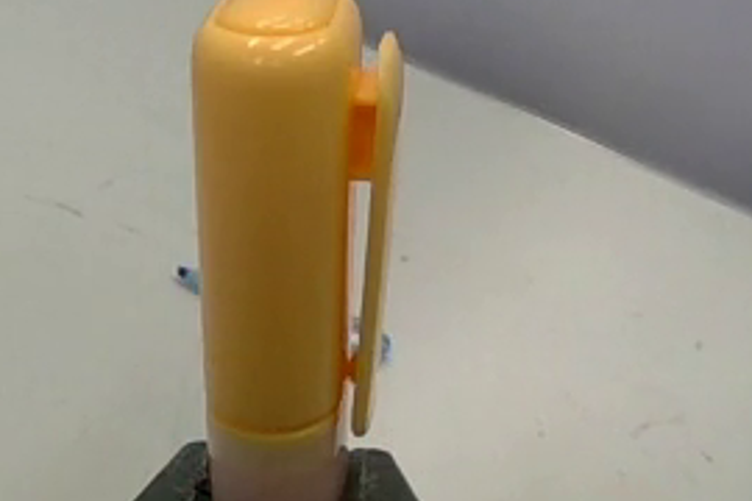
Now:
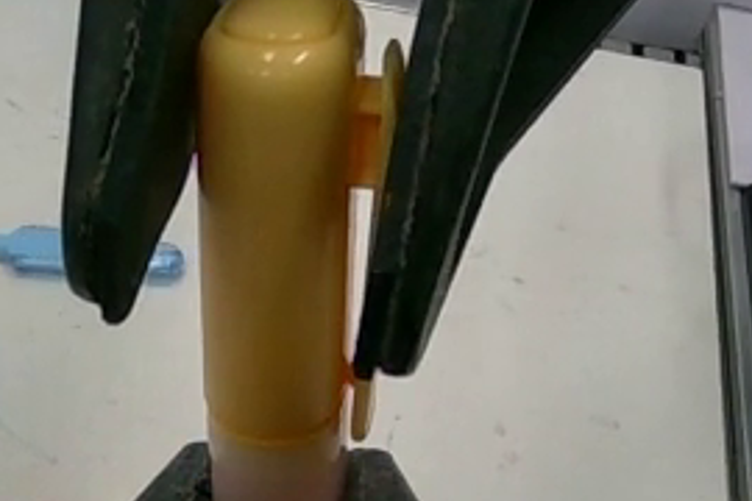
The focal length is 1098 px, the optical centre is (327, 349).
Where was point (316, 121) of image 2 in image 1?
moved
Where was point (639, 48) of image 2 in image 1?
out of view
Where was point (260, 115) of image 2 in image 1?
moved
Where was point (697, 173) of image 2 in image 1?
out of view
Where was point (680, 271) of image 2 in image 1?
out of view
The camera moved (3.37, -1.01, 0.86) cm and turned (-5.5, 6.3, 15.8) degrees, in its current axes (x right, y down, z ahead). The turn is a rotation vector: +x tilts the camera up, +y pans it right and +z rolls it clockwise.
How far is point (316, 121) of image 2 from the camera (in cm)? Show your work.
Same point in image 1: it moved, so can't triangulate
Depth ≈ 9.3 cm
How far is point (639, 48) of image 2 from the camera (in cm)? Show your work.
Same point in image 1: out of view, so can't triangulate
Depth ≈ 76.2 cm
